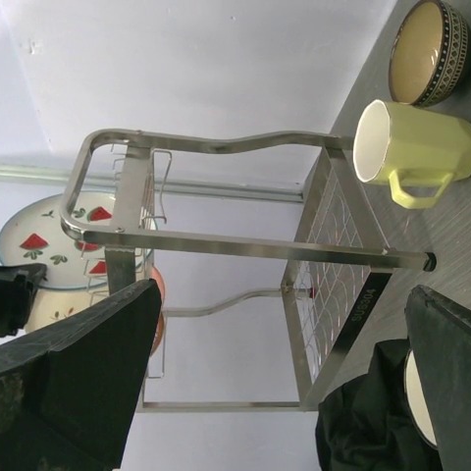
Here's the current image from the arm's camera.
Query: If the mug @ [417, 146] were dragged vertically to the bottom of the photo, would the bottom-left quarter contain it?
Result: No
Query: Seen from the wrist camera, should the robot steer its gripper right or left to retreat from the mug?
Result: Left
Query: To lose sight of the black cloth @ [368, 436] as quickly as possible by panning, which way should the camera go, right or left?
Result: Left
